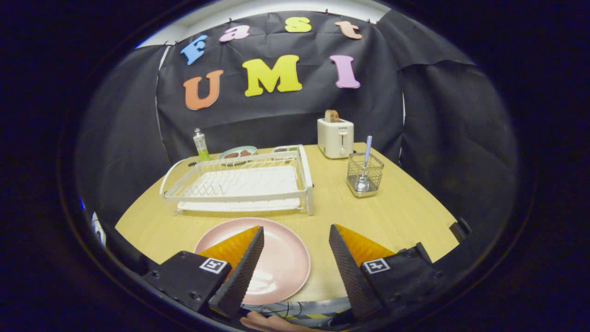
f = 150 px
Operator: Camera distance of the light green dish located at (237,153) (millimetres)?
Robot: From where the picture was taken, the light green dish located at (237,153) is about 763 millimetres away.
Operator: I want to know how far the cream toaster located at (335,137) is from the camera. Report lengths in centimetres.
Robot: The depth of the cream toaster located at (335,137) is 57.3 centimetres.
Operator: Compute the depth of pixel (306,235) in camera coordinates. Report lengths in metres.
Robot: Pixel (306,235) lies at roughly 0.272 metres from the camera.
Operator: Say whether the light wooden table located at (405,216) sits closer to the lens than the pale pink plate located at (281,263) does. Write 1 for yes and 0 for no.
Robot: 0
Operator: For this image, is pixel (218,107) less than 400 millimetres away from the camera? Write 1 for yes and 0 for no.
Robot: 0
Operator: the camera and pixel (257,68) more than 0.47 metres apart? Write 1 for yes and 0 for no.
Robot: 1
